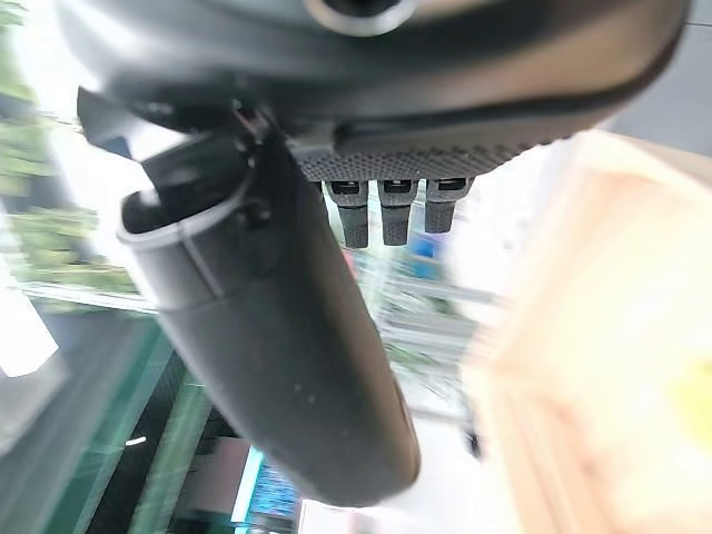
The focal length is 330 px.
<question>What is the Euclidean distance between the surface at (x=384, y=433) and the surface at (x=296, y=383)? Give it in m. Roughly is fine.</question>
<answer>About 0.04 metres.</answer>
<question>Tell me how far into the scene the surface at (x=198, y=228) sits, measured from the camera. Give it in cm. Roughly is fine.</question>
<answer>Roughly 5 centimetres.</answer>
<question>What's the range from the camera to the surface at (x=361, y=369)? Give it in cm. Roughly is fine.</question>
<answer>The depth is 8 centimetres.</answer>
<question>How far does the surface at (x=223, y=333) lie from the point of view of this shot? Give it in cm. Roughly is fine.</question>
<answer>6 centimetres, roughly.</answer>
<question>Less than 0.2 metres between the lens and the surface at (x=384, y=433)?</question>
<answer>Yes</answer>
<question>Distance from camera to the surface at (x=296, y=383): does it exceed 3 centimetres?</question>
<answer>Yes</answer>
